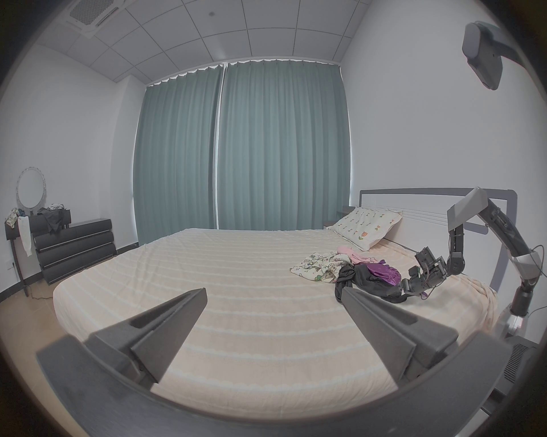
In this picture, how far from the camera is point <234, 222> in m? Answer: 1.93 meters
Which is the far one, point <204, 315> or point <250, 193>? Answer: point <250, 193>
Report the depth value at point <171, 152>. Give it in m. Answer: 1.79 meters
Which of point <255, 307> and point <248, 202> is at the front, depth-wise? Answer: point <255, 307>
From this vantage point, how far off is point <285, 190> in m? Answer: 1.86 meters
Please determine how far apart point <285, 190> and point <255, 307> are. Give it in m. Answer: 1.56 meters
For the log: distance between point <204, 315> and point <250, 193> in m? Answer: 1.61 meters
